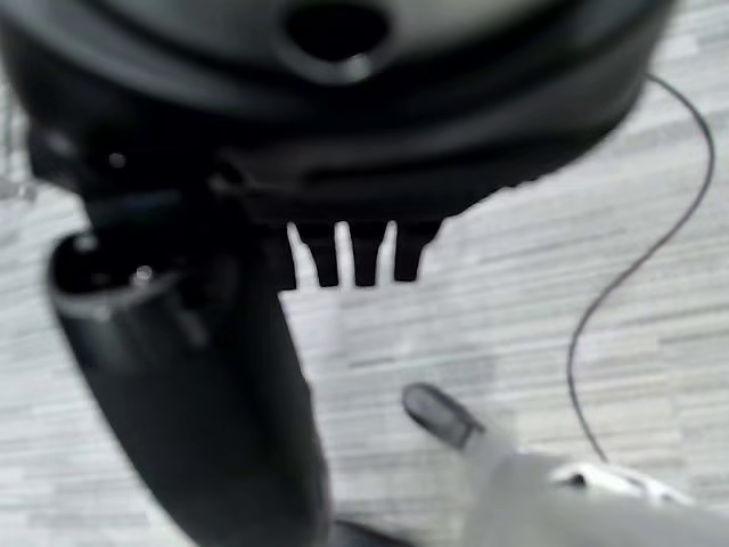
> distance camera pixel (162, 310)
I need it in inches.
It's about 1.8 inches away.
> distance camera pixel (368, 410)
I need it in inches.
It's about 26.1 inches away.
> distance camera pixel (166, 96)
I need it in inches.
It's about 1.5 inches away.
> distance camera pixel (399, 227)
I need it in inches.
It's about 3.9 inches away.
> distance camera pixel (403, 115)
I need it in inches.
It's about 1.8 inches away.
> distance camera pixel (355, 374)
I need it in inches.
It's about 26.9 inches away.
